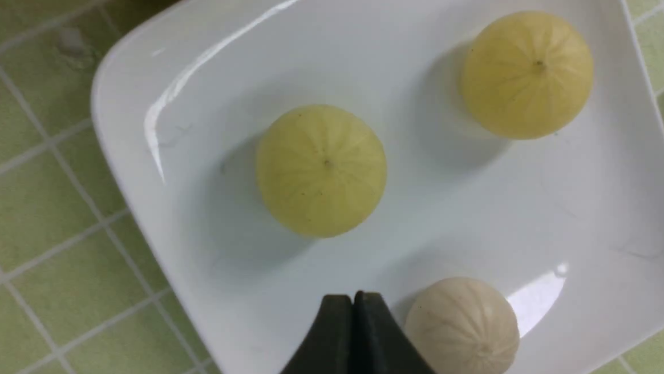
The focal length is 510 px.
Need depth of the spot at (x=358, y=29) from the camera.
As far as I can tell, the spot at (x=358, y=29) is 231 mm from the camera.
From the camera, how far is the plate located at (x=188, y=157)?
The distance between the camera and the plate located at (x=188, y=157) comes out to 222 mm.
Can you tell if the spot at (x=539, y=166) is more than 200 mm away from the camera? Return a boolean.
True
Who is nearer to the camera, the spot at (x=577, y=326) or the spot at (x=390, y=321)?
For the spot at (x=577, y=326) versus the spot at (x=390, y=321), closer to the camera is the spot at (x=390, y=321).
